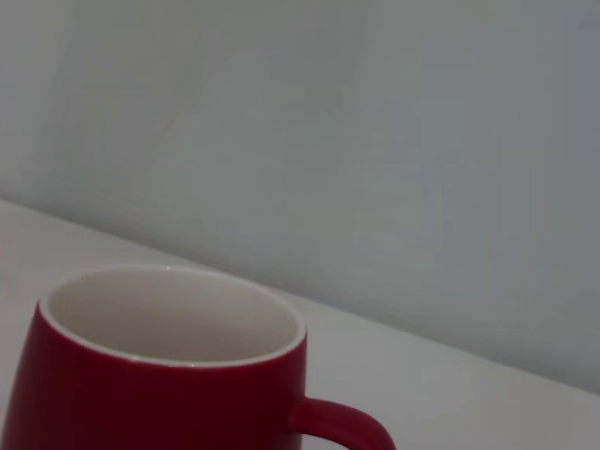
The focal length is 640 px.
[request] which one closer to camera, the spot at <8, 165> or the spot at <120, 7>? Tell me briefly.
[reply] That would be the spot at <120, 7>.
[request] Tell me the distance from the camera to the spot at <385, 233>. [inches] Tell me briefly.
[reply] The camera is 20 inches from the spot at <385, 233>.
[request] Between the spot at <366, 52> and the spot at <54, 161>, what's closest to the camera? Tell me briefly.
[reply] The spot at <366, 52> is in front.
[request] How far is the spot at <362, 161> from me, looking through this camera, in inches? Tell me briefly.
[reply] Approximately 20 inches.
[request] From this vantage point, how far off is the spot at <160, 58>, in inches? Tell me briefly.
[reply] Somewhere near 21 inches.
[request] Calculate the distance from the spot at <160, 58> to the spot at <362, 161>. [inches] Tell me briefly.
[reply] They're about 8 inches apart.
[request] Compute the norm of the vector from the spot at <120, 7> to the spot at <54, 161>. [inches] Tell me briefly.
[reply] I'd say 6 inches.
